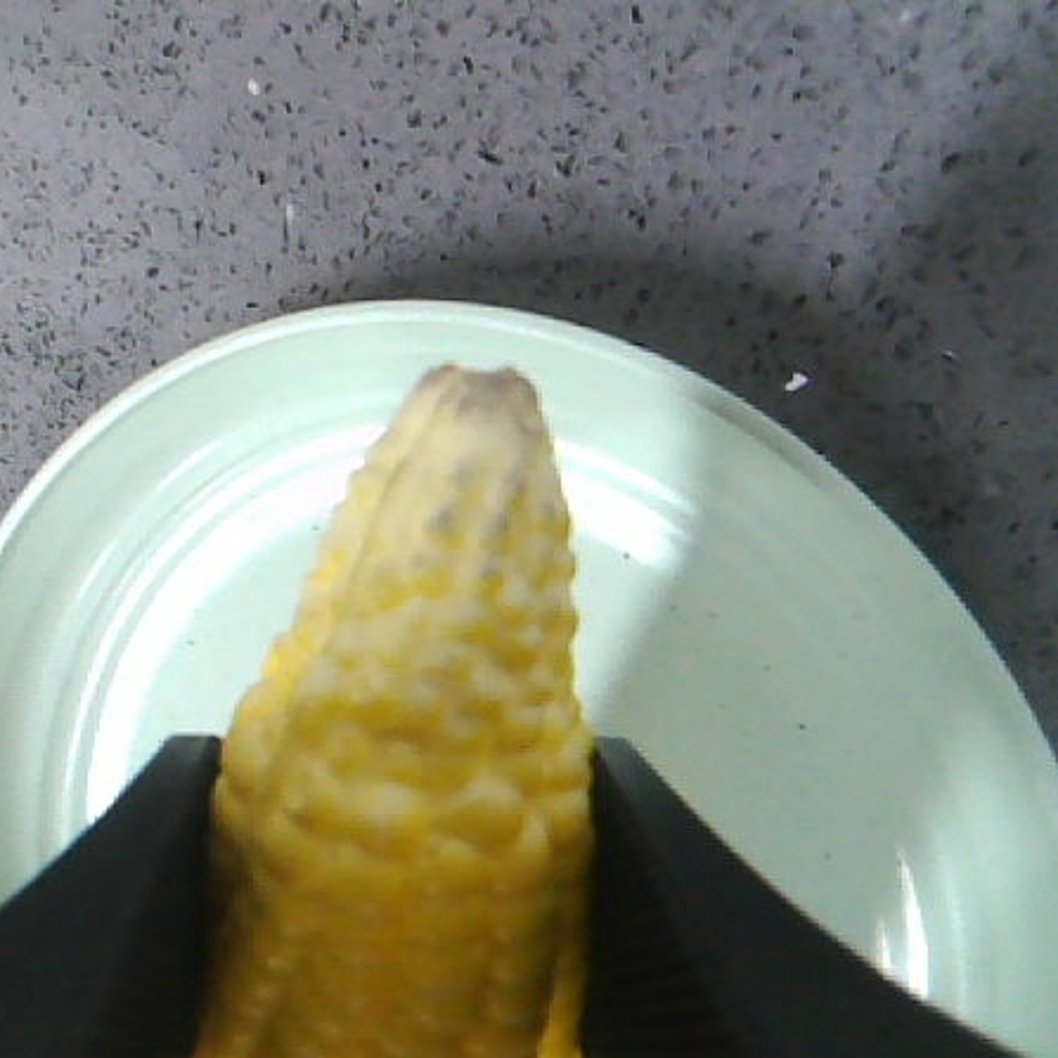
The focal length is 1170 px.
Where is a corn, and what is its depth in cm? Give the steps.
Location: (405, 805)
Opposite edges: (225, 749), (587, 756)
Apparent size = √((587 − 225)² + (756 − 749)²) = 362 px
Real size ≈ 3.4 cm
Depth = focal length × real size / apparent size = 1170 × 3.4 / 362 = 11.0 cm
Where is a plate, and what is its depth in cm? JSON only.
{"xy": [772, 644], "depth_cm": 16.6}
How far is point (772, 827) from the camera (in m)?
0.171
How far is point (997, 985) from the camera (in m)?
0.149
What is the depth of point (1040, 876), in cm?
14.2
